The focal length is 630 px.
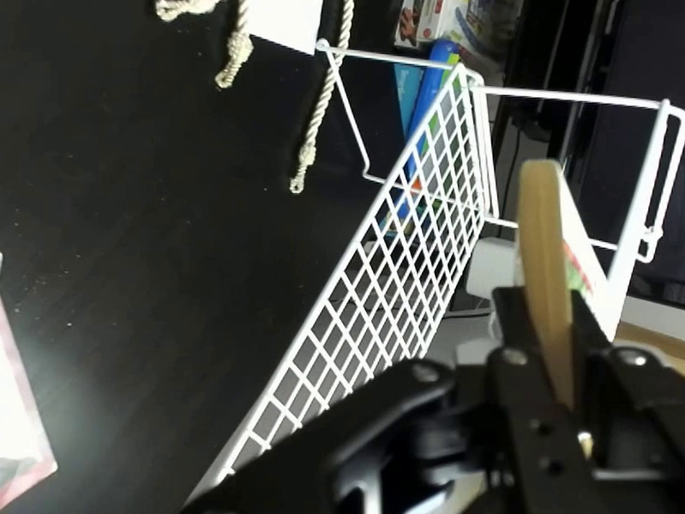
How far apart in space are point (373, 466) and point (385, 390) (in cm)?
1.6

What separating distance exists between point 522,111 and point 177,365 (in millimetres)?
897

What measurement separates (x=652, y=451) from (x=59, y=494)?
1.894 ft

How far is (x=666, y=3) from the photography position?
3.689ft

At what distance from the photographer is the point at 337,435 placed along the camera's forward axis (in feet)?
0.335

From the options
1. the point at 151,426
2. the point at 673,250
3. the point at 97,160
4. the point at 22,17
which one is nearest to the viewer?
the point at 22,17

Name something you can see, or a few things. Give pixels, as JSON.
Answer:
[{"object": "bottom grid", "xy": [402, 286]}]

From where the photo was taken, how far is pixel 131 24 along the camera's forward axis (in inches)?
19.79

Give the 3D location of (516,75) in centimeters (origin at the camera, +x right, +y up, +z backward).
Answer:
(34.2, 35.6, -120.7)

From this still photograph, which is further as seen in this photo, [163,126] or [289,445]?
[163,126]

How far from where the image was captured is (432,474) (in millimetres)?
121

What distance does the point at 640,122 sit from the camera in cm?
115.3

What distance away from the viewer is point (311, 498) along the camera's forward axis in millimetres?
89

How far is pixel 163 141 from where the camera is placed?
55.9cm

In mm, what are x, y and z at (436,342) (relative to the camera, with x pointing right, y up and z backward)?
(197, -178, -1289)

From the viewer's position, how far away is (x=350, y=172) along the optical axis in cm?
85.3

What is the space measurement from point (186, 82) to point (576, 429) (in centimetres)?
53.1

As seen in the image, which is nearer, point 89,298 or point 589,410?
point 589,410
